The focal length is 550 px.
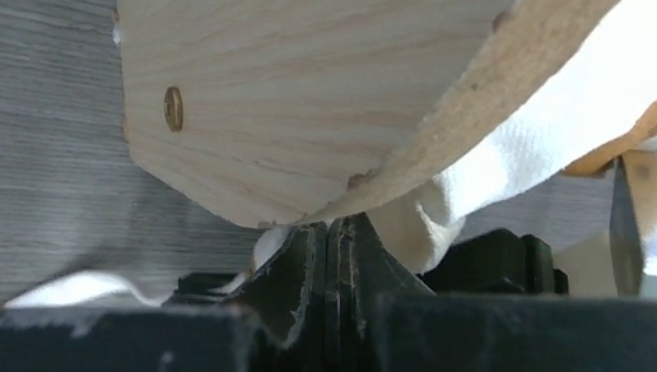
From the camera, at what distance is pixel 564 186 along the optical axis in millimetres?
363

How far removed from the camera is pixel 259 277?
0.095 meters

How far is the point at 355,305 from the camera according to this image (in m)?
0.080

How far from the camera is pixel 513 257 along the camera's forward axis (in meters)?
0.174

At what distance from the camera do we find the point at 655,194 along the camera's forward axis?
0.453ft

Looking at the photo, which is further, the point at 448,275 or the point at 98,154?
the point at 98,154

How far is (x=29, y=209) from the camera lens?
0.720 feet

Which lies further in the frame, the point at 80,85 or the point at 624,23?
the point at 80,85

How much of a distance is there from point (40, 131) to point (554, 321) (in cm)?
22.4

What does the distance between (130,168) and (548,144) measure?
17.3 centimetres

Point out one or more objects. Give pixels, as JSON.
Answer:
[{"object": "headboard", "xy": [316, 5]}]

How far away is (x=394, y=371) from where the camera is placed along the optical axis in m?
0.034

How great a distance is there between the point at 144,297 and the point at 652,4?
0.713 feet

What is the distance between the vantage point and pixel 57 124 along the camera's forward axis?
21.9 cm

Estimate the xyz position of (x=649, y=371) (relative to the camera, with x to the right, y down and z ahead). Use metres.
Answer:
(0.019, 0.011, 0.032)

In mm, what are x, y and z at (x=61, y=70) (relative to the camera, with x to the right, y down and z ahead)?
(-105, -46, 217)

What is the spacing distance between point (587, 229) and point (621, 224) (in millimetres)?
252

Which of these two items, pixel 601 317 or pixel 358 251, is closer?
pixel 601 317
